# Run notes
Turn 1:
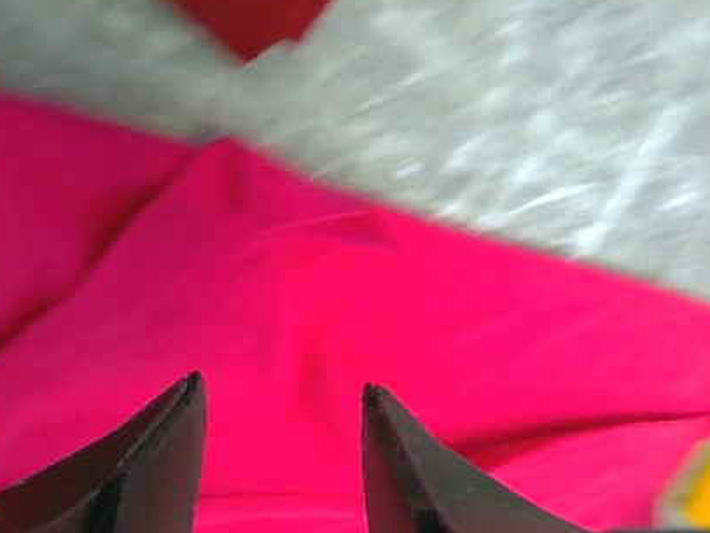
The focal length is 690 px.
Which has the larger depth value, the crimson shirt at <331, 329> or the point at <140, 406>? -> The farther one is the crimson shirt at <331, 329>.
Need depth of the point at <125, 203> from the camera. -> It's 21.1 cm away.
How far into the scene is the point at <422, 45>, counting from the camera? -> I'd estimate 25.7 cm.
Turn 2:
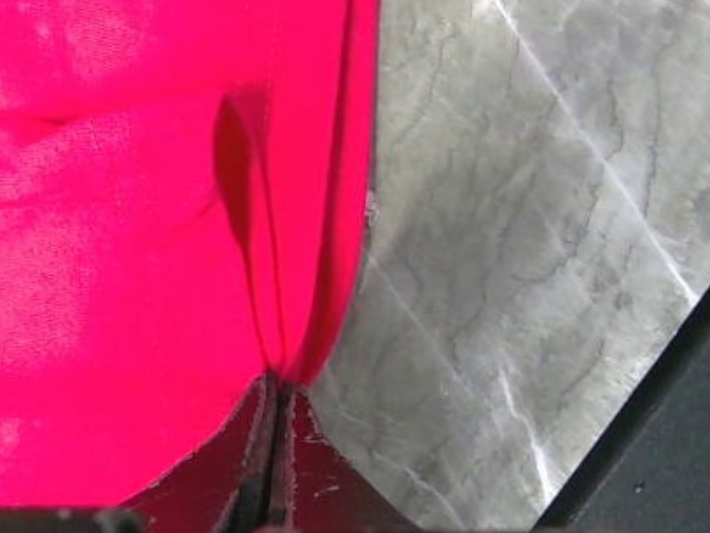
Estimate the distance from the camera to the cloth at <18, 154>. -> The camera is 14.2 cm from the cloth at <18, 154>.
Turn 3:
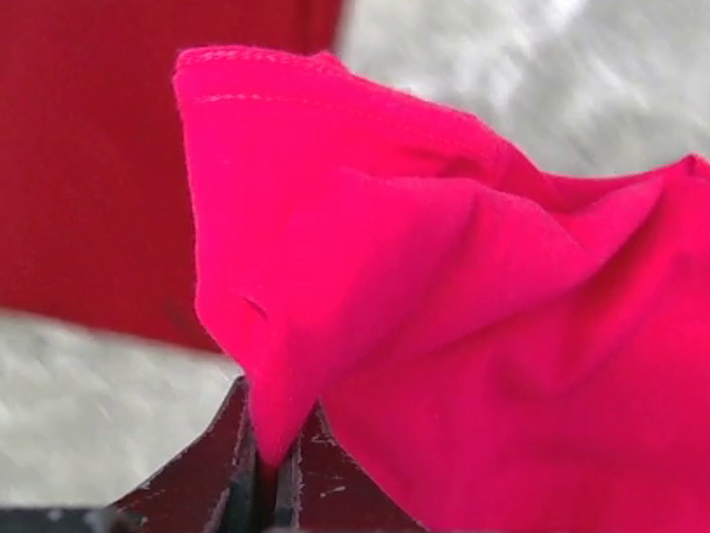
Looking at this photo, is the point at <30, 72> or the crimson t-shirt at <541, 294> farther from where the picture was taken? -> The point at <30, 72> is farther.
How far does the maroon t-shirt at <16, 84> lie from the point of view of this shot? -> Maybe 29.8 cm.
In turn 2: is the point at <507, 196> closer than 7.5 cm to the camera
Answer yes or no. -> no
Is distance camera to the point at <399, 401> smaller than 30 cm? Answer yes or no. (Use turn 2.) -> yes
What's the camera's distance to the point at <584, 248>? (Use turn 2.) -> Looks like 15.0 cm.
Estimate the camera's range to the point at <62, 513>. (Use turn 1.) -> Approximately 7.3 cm.
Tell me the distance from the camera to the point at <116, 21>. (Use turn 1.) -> About 19.4 cm from the camera.
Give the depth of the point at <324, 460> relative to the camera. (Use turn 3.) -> Looks like 9.6 cm.
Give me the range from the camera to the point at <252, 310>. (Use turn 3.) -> Its depth is about 12.6 cm.
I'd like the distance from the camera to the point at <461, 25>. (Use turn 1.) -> About 26.3 cm from the camera.
